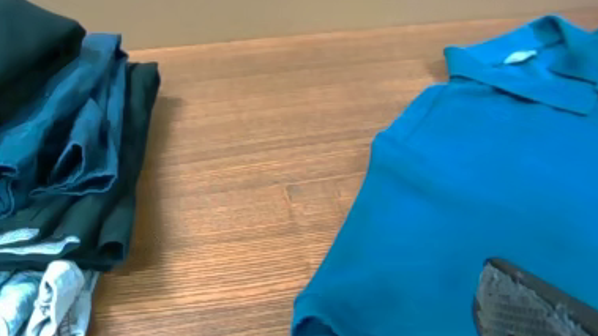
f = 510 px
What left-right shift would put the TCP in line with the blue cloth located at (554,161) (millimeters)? 246 millimeters to the right
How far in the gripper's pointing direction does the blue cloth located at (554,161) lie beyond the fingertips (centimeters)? 25.7 centimeters
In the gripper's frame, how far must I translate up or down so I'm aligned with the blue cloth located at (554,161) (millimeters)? 139 millimeters down
